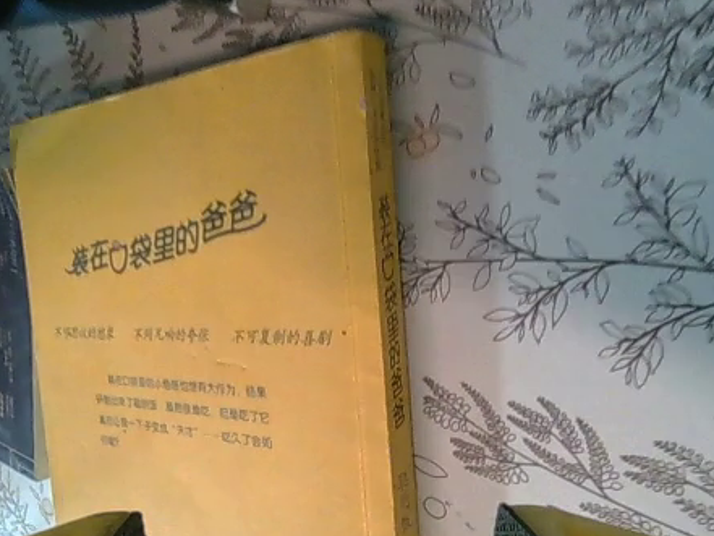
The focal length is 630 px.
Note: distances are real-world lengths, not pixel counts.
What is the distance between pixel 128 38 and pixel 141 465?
14.1 cm

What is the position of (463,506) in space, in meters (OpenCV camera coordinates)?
(0.027, 0.061, 0.162)

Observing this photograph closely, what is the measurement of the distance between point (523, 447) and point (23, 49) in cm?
22.7

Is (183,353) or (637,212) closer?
(637,212)

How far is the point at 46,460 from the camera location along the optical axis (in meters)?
0.25

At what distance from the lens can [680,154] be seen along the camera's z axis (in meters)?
0.13

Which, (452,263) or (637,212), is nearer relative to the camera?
(637,212)

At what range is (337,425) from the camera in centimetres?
16.2

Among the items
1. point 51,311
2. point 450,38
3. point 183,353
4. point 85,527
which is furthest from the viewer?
point 51,311

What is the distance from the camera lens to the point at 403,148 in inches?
6.37

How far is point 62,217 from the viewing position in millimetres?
208

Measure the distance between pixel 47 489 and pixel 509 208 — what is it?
0.23 m

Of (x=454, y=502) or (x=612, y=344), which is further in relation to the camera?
(x=454, y=502)

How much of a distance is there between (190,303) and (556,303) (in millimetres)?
101

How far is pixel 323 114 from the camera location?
0.15 meters

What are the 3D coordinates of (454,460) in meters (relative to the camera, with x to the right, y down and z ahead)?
(0.025, 0.049, 0.162)

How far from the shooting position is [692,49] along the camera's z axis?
0.13m

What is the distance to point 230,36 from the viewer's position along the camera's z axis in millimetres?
186

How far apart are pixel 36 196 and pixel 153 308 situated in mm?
66

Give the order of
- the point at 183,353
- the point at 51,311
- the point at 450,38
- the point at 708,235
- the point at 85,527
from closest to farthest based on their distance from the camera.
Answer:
the point at 85,527
the point at 708,235
the point at 450,38
the point at 183,353
the point at 51,311

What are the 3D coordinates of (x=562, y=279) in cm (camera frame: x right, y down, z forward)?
(4.6, 0.3, 14.5)

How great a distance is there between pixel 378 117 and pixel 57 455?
0.557 ft

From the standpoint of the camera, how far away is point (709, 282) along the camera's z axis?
131 mm
